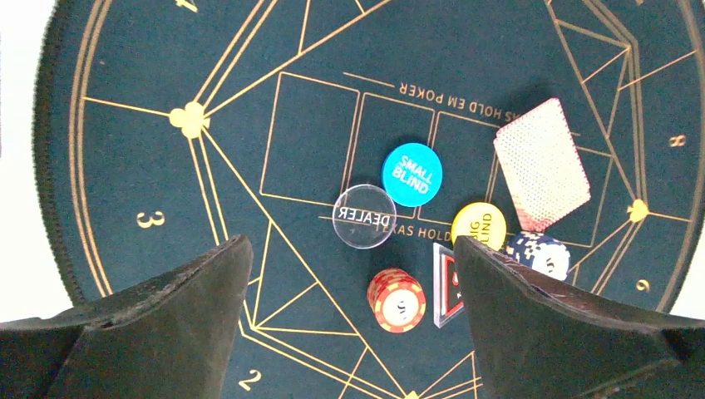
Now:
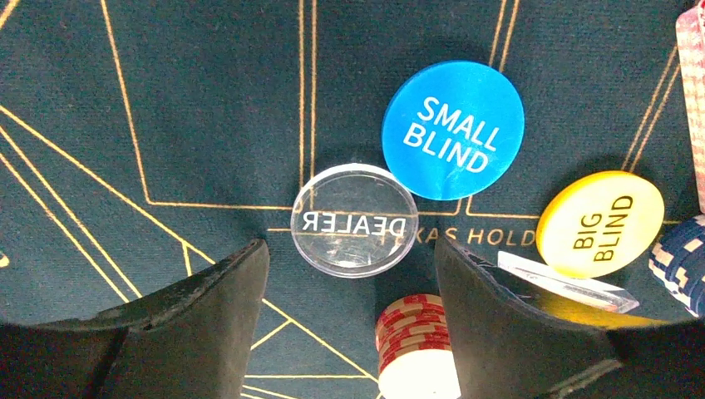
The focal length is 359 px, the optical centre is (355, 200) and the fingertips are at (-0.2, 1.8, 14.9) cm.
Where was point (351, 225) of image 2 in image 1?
[363, 217]
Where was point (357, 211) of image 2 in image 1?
[366, 209]
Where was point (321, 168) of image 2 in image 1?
[351, 185]
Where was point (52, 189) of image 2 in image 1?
[212, 179]
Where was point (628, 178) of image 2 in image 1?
[487, 205]
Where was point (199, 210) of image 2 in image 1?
[285, 201]
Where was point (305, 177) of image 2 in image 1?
[343, 189]
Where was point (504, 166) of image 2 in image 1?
[434, 192]
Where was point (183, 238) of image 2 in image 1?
[271, 217]
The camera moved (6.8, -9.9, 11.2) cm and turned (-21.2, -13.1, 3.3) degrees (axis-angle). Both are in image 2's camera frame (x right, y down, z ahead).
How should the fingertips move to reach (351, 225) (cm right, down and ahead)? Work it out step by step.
Match in image 1: (363, 217)
Lens distortion: small
Without the rotation = (363, 217) rotated by (21.2, 13.1, -3.3) degrees = (448, 75)
Shift in y = 75 - 225 = -150 px
Pixels from centre = 75 - 200 = -125 px
Depth = (focal length × move down - pixels from centre × move ahead) / shift = (359 × (-9.9) - (-125) × 11.2) / (-150) = (-3554.1 - (-1400)) / (-150) = -2154.1 / (-150) = 14.4 cm
Right of the camera = (x - centre x) × depth / focal length = (351 - 355) × 14.4 / 359 = -0.2 cm
Down from the camera = (y - centre y) × depth / focal length = (225 - 200) × 14.4 / 359 = 1.0 cm
From the fingertips = (right, down, depth) - fingertips = (-0.2, 1.0, 14.4) - (-0.2, 1.8, 14.9) = (0.0, -0.8, -0.5) cm
Is that point where the fingertips would close? yes
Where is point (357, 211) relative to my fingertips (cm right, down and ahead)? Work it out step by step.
Match in image 1: (366, 209)
Lens distortion: small
Without the rotation = (366, 209) rotated by (21.2, 13.1, -3.3) degrees = (451, 65)
Shift in y = 65 - 211 = -146 px
Pixels from centre = 65 - 200 = -135 px
Depth = (focal length × move down - pixels from centre × move ahead) / shift = (359 × (-9.9) - (-135) × 11.2) / (-146) = (-3554.1 - (-1512)) / (-146) = -2042.1 / (-146) = 14.0 cm
Right of the camera = (x - centre x) × depth / focal length = (357 - 355) × 14.0 / 359 = 0.1 cm
Down from the camera = (y - centre y) × depth / focal length = (211 - 200) × 14.0 / 359 = 0.4 cm
From the fingertips = (right, down, depth) - fingertips = (0.1, 0.4, 14.0) - (-0.2, 1.8, 14.9) = (0.3, -1.4, -0.9) cm
Is that point where the fingertips would close? maybe
